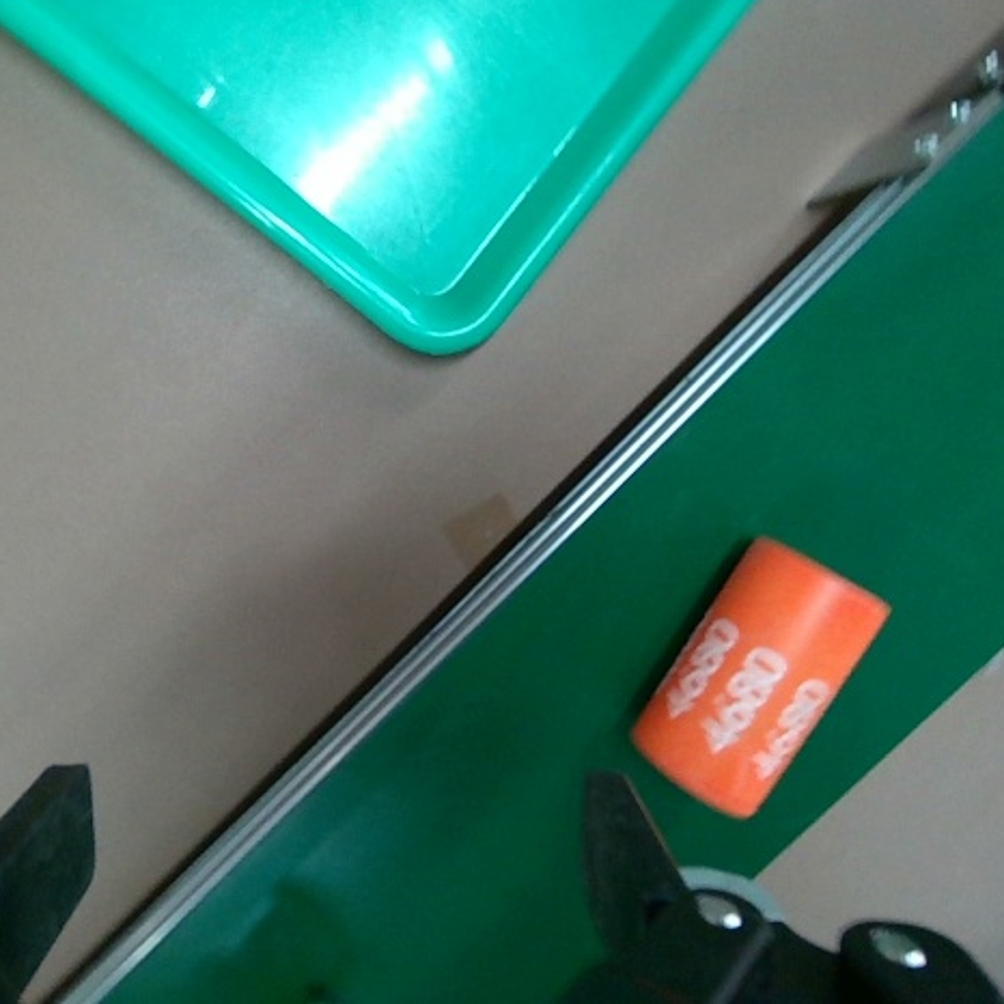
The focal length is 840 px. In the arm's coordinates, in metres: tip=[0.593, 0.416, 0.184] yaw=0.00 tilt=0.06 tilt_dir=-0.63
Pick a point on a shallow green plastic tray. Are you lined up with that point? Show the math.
Shallow green plastic tray: pixel (416, 130)
Where the gripper would land: (349, 566)
Offset right in the picture: about 0.029 m
Offset up in the picture: about 0.173 m
Picture right, in the arm's axes = (cos(yaw), sin(yaw)) = (cos(0.00), sin(0.00)) = (1.000, 0.000)
Picture up, in the arm's axes = (-sin(yaw), cos(yaw)) = (0.000, 1.000)
Move = offset right * picture right + offset up * picture up = 0.029 * (1.000, 0.000) + 0.173 * (0.000, 1.000) = (0.029, 0.173) m
Target = tip + move = (0.593, 0.416) + (0.029, 0.173) = (0.622, 0.589) m
Length of the move = sqrt(0.029^2 + 0.173^2) = 0.175 m
Lined up (within 0.02 m)? 0.175 >= 0.02, so no
